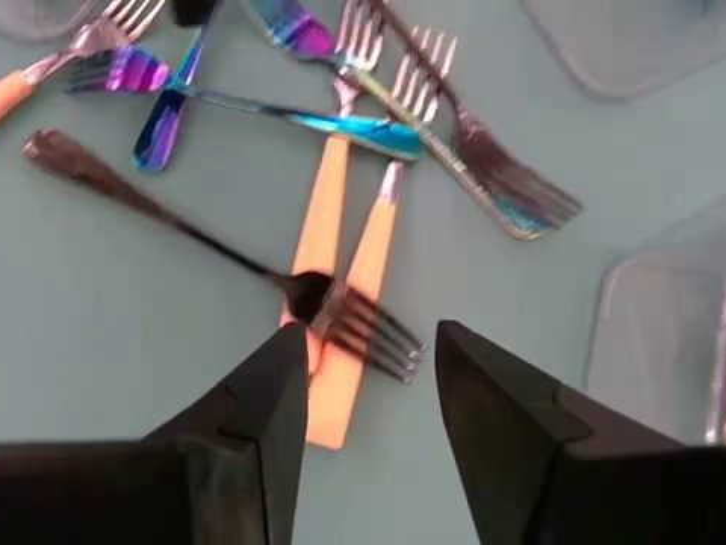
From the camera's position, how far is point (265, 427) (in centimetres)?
6.2

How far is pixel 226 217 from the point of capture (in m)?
0.222

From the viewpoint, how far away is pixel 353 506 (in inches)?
7.93

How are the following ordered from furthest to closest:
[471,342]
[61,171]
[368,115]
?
1. [368,115]
2. [61,171]
3. [471,342]

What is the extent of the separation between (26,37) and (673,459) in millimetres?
297

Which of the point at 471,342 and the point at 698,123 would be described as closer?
the point at 471,342

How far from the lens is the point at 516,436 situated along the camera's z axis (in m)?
0.071

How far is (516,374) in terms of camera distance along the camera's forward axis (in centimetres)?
8.1

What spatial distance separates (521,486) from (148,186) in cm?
20.4

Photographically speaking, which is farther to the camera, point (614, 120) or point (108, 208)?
point (614, 120)

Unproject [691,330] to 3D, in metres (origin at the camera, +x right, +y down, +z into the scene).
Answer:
(0.155, 0.028, 0.246)

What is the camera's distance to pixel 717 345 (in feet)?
0.805

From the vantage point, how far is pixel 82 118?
0.222 m

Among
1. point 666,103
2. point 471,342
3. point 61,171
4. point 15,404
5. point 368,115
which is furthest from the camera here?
point 666,103

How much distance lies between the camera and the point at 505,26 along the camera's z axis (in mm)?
273

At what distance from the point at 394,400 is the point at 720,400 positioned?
152 mm

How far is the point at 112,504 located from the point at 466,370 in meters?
0.063

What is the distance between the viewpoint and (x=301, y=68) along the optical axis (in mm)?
246

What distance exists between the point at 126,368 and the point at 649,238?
254 millimetres

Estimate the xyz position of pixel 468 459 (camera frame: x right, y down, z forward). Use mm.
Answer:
(18, 33, 89)

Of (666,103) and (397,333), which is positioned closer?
(397,333)

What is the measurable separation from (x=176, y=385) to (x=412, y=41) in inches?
7.94

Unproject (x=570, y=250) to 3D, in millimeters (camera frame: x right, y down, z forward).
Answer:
(100, -11, 246)
